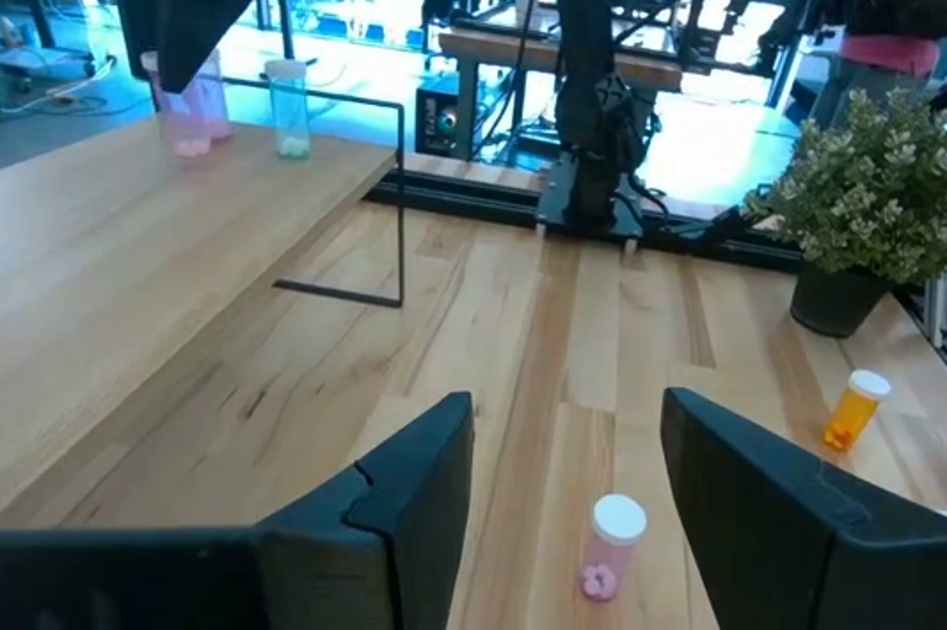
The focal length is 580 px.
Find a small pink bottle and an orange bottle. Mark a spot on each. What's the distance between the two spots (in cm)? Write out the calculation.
Small pink bottle: pixel (617, 513), depth ≈ 28.9 cm
Orange bottle: pixel (857, 407), depth ≈ 41.6 cm
Offset in the image plane ≈ 20.1 cm
Depth offset = 41.6 - 28.9 = 12.7 cm
Total distance = √(offset in the image plane² + depth offset²) = √(20.1² + 12.7²) = 23.8 cm
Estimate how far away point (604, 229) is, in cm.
66.9
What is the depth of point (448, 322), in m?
0.519
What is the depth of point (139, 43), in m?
0.334
